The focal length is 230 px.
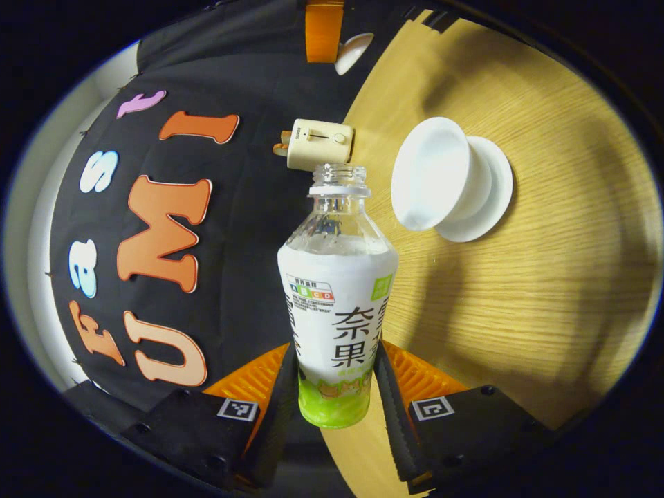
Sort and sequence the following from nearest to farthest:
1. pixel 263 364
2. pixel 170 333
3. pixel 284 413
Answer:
pixel 284 413 → pixel 263 364 → pixel 170 333

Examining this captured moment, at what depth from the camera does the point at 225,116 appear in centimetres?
54.3

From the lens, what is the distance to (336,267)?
0.272 feet

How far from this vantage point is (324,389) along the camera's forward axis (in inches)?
4.20

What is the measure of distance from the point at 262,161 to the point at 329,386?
0.650m

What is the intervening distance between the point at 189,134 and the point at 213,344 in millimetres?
739

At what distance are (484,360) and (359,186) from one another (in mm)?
149

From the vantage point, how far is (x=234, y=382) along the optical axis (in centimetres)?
8.4

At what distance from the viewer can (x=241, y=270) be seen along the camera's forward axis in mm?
558

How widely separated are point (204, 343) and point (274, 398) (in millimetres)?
589

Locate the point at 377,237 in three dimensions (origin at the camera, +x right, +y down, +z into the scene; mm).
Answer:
(20, -6, 95)

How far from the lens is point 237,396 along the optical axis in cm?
7.2

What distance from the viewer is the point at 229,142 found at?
1.820 feet

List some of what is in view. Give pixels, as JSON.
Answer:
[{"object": "water bottle", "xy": [337, 303]}]

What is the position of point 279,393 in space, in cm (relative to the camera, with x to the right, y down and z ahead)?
(-2.4, 7.5, 7.9)

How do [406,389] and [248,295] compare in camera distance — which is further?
[248,295]

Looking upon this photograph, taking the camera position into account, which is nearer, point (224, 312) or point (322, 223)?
point (322, 223)

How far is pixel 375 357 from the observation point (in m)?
0.118
